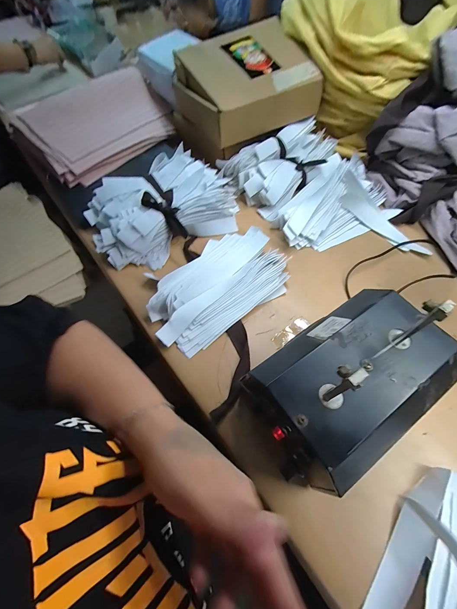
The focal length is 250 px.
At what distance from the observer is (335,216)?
521 mm

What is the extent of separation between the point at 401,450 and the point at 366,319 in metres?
0.207

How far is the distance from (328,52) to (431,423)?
2.274ft

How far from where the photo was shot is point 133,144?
62.7 centimetres

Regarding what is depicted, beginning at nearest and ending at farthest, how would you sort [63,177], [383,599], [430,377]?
[430,377], [383,599], [63,177]

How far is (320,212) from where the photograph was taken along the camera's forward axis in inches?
20.16

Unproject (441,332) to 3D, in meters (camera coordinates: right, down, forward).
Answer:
(0.217, 0.029, 0.258)

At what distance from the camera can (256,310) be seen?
44.8 cm

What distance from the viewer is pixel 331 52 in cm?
49.9

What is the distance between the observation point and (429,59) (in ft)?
1.514

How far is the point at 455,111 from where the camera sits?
0.431m

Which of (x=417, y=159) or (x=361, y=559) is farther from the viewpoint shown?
(x=417, y=159)

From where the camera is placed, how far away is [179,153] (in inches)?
21.87

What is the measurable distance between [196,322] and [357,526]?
1.117 ft

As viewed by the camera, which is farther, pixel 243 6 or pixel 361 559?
pixel 243 6

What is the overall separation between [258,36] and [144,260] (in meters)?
0.558

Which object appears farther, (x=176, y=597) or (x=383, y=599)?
(x=383, y=599)

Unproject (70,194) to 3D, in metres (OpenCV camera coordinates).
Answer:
(-0.383, -0.266, 0.612)

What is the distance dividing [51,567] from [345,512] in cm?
31.5

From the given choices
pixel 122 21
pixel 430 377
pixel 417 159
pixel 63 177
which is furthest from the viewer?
pixel 122 21

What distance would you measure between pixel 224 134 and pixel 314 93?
15.45 inches

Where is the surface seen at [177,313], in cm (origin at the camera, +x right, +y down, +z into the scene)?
(-8.6, 1.5, 42.6)

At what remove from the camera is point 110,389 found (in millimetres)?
230
